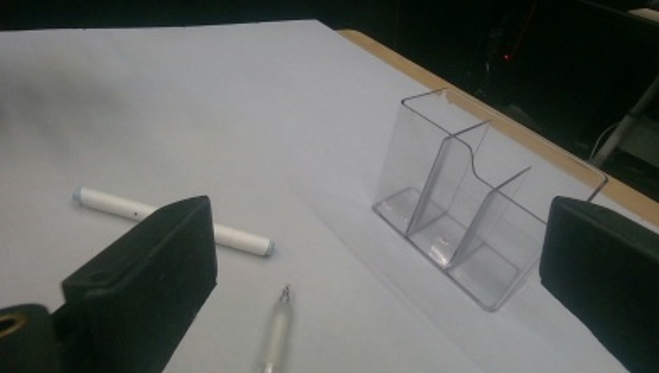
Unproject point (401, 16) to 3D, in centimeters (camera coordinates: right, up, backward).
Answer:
(30.8, 72.3, -154.4)

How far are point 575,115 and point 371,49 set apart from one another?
1577mm

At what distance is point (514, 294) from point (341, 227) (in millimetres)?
140

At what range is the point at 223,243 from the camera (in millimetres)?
257

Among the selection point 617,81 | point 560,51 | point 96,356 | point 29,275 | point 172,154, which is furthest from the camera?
point 560,51

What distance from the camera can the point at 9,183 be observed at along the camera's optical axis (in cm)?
27.4

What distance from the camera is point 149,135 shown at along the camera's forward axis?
345 mm

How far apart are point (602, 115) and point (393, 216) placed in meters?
1.866

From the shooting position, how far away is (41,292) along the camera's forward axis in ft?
0.702

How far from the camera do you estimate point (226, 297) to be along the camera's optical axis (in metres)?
0.230

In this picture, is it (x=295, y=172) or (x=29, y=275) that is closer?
(x=29, y=275)

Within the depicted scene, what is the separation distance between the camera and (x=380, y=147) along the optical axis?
0.393m

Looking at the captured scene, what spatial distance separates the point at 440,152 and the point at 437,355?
0.412 feet

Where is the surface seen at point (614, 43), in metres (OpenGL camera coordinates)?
(1.267, 0.638, -1.586)

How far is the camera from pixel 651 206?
0.417 meters

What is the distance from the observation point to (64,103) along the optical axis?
36.1cm

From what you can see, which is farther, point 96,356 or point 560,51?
point 560,51

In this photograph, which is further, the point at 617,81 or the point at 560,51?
the point at 560,51

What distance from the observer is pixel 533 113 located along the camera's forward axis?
1976 mm

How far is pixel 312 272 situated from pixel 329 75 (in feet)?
1.122

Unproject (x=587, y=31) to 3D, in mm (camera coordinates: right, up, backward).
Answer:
(1205, 725, -1671)

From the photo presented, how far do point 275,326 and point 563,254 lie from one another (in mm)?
175

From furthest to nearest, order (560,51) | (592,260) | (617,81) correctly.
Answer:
(560,51)
(617,81)
(592,260)
